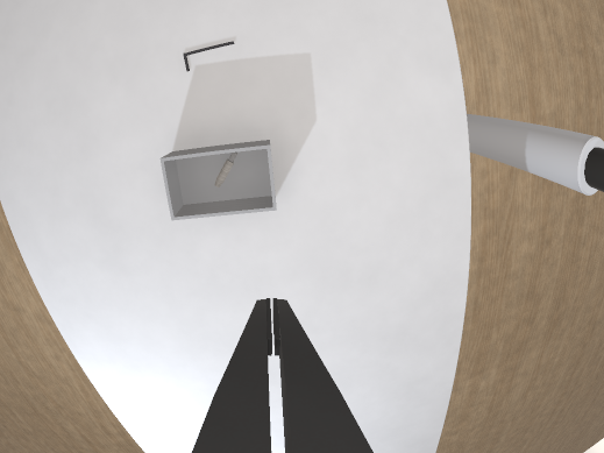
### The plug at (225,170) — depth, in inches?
Approximately 13 inches

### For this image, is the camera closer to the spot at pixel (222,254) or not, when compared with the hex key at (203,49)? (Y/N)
N

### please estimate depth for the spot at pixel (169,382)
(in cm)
Approximately 44 centimeters

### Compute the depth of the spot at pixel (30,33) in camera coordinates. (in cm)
Approximately 25 centimeters

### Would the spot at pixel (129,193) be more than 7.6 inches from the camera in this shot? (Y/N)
Y

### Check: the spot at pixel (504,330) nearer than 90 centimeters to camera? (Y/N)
N

